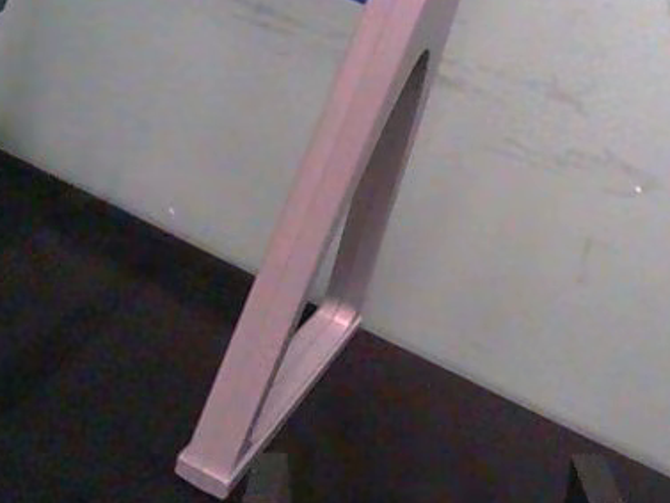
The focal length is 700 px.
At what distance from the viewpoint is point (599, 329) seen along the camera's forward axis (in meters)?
0.399

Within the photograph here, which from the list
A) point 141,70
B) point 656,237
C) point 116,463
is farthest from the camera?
point 141,70

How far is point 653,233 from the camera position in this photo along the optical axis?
371 millimetres

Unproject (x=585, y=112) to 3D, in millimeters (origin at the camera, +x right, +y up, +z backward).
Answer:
(134, 74, -365)

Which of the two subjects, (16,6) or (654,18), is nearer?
(654,18)

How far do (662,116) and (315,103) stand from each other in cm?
19.5

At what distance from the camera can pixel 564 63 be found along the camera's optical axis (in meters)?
0.360

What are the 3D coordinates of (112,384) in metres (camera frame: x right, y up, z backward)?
(-0.105, -0.063, -0.341)

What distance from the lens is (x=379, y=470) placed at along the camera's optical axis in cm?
34.4

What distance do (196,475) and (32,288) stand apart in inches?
5.99

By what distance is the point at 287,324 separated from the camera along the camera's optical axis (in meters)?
0.280

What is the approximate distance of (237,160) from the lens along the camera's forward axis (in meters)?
0.452

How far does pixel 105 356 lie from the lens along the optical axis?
0.357 m

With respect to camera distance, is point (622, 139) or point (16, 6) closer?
point (622, 139)

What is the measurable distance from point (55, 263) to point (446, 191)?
0.744 feet

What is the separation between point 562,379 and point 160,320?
0.238 metres

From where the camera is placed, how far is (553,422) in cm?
42.1

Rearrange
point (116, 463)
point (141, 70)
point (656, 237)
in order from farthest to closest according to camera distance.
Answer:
1. point (141, 70)
2. point (656, 237)
3. point (116, 463)

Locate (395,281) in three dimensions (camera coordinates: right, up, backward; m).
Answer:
(0.038, -0.019, -0.434)

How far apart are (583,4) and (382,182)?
0.137m

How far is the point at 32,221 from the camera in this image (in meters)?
0.442

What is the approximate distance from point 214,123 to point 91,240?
10.4cm

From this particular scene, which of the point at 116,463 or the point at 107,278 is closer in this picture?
the point at 116,463
